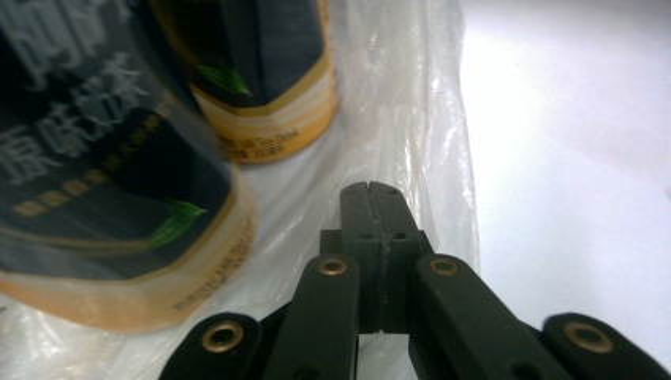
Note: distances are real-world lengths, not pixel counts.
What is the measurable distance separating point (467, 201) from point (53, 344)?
0.412ft

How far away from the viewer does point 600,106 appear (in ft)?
0.470

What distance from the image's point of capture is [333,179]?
0.107 metres

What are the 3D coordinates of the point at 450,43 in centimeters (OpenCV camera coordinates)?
(5.3, -6.8, 15.8)

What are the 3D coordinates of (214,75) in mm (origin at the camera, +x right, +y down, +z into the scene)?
(-33, -31, 92)

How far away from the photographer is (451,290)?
0.209 feet

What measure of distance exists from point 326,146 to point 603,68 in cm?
13.8

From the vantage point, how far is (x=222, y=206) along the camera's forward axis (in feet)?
0.275

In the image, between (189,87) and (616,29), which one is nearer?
(189,87)

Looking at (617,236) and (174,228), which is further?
(617,236)

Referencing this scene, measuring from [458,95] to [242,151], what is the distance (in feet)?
0.289

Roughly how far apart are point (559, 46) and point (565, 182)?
3.12 inches

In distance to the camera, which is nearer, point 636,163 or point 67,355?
point 67,355

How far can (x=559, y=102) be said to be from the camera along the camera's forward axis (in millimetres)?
144

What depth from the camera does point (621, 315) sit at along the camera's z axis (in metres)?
0.102

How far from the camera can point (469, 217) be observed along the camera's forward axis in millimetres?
112

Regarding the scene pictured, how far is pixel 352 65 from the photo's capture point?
0.141 m

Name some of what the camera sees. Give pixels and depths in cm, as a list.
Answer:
- white cover [570,119]: 14.0 cm
